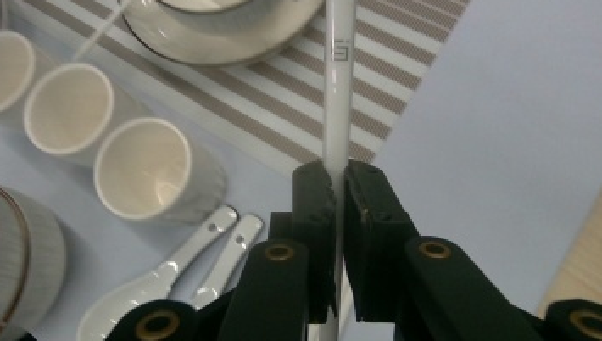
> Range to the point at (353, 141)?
0.275 m
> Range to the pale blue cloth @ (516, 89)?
0.267 m
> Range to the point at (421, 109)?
0.273 m
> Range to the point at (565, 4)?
0.276 m
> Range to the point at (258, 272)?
0.064 m
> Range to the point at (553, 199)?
0.247 m
